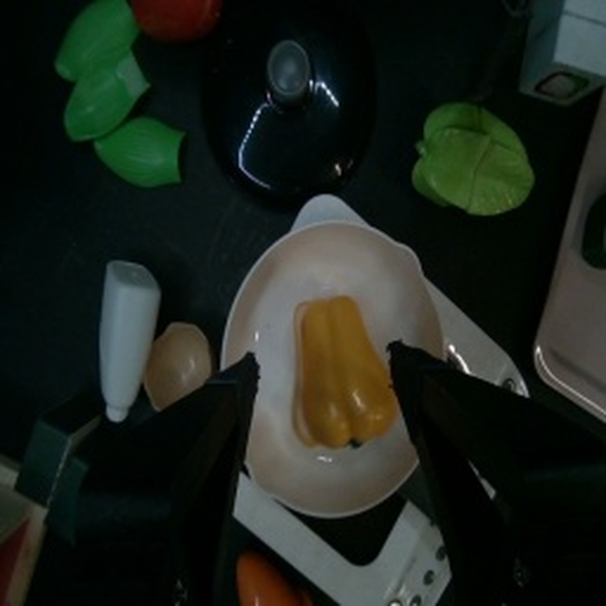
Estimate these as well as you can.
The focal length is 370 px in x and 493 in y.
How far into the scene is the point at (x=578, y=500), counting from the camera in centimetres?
Maybe 6.8 cm.
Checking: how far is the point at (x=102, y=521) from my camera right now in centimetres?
It's about 7.0 cm away.
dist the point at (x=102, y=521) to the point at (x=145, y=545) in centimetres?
About 0.9 cm, straight-line.
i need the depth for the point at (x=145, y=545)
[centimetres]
7.0 cm, roughly.
